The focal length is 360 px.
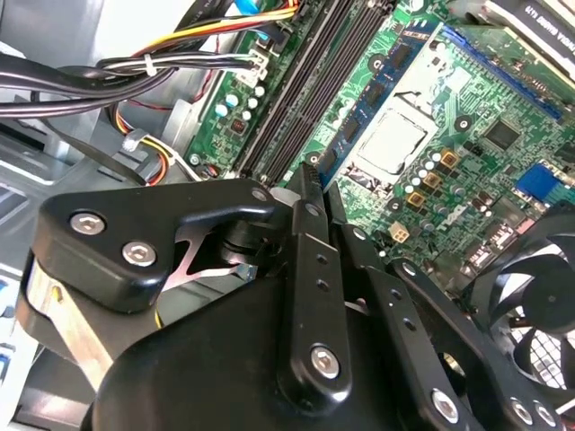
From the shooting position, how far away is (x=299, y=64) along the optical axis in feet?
0.711

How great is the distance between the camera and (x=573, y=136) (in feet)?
0.818

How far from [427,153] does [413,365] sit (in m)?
0.208

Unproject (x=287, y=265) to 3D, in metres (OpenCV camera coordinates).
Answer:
(0.000, 0.014, 0.096)

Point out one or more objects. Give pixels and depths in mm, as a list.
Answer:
- fan (540, 296): 203 mm

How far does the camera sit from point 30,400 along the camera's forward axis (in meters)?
0.176

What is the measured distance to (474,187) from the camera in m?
0.269

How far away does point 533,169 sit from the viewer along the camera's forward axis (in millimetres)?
258

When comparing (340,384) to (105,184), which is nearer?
(340,384)

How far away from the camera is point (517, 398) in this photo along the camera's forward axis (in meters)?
0.084

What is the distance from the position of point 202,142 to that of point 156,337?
7.96 inches

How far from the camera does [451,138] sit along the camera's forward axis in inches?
9.82

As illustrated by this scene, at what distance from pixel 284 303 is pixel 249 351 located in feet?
0.048

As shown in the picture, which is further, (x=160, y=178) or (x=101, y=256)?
(x=160, y=178)

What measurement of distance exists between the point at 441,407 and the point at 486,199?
237mm

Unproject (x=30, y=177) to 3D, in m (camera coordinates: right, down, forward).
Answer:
(-0.121, -0.017, 0.166)

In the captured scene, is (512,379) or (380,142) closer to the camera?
(512,379)

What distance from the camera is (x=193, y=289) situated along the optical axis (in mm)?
317
